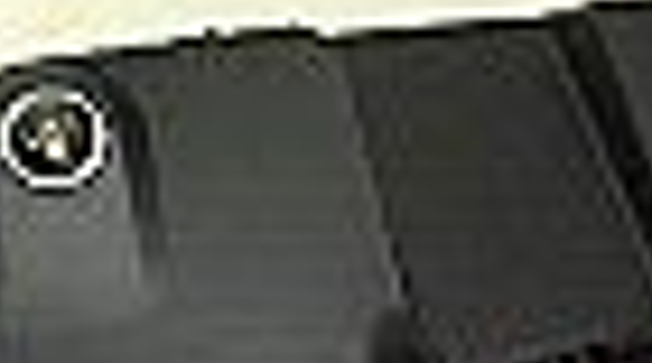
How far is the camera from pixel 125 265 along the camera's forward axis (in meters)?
0.456

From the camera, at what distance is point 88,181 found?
0.462 meters

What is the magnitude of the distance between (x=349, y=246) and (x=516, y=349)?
0.123m

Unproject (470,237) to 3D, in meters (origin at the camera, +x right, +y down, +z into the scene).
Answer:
(0.092, 0.035, 0.530)

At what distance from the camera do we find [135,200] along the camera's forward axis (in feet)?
1.528

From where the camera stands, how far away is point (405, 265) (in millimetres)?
515

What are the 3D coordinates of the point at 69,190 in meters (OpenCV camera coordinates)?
(-0.136, 0.005, 0.459)

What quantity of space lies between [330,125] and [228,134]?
0.061 metres

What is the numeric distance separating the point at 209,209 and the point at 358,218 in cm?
8.4

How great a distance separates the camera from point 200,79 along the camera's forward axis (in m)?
0.494

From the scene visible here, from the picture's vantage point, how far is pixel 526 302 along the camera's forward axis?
520 mm

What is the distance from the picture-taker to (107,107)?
0.472 m

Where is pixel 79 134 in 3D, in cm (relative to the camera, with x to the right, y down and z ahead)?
(-13.0, -2.5, 45.5)

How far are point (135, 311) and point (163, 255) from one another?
0.106 ft

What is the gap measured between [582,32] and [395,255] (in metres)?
0.227

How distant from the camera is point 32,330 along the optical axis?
0.439m

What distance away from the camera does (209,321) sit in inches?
17.94
